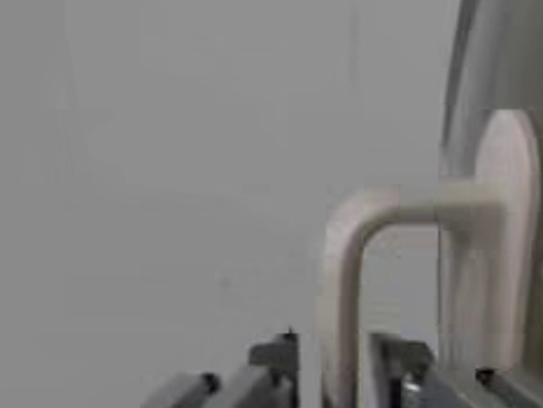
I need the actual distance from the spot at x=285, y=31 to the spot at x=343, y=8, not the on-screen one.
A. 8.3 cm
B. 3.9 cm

B.

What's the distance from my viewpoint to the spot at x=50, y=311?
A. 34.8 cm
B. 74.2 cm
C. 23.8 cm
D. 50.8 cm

D.

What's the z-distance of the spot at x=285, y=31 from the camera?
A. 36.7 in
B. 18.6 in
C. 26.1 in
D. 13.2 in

B.

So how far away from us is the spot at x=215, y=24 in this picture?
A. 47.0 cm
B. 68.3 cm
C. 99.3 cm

A.

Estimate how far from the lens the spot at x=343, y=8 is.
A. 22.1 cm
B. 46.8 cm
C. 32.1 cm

B.

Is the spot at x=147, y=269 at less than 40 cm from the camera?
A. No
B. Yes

A.

